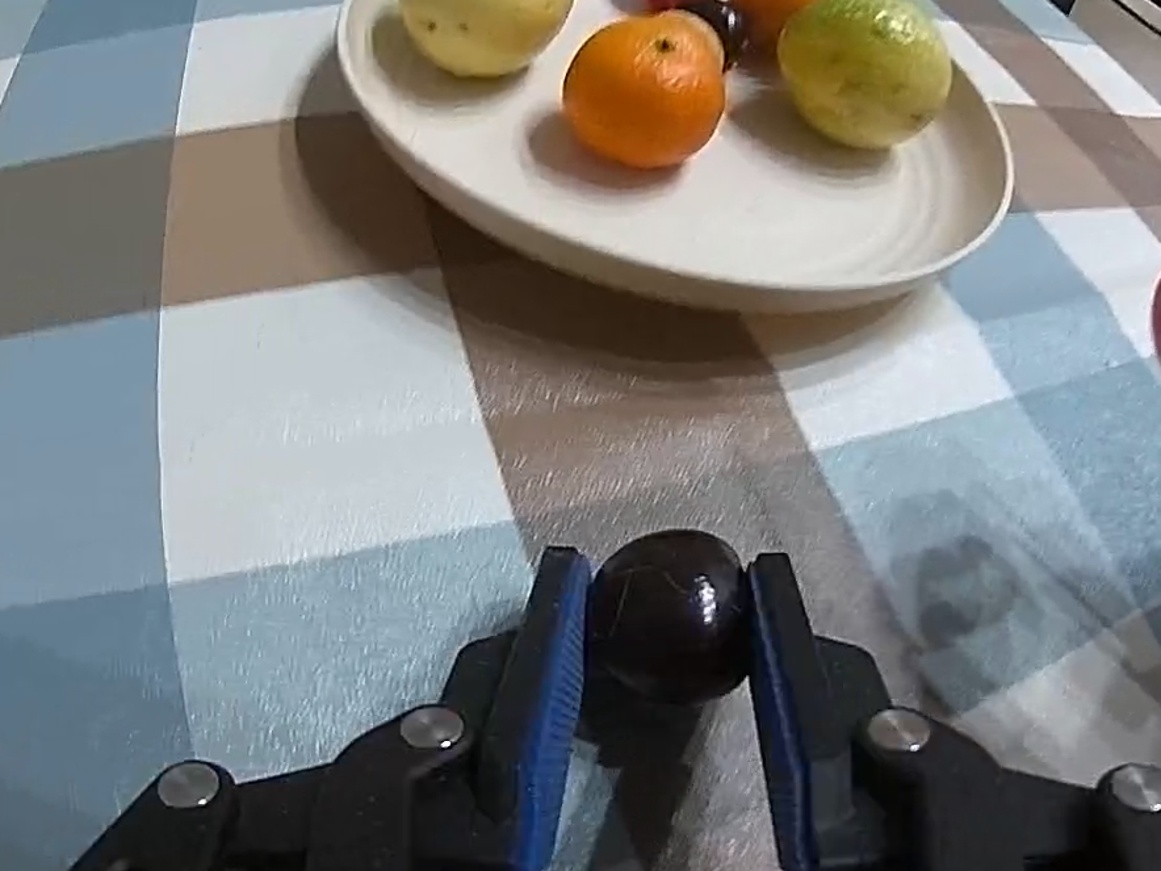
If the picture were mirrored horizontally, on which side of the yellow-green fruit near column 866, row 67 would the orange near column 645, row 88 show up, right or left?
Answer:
right
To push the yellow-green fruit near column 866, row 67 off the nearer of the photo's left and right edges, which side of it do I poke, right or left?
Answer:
left
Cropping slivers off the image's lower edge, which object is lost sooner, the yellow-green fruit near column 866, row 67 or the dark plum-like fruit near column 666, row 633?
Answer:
the dark plum-like fruit
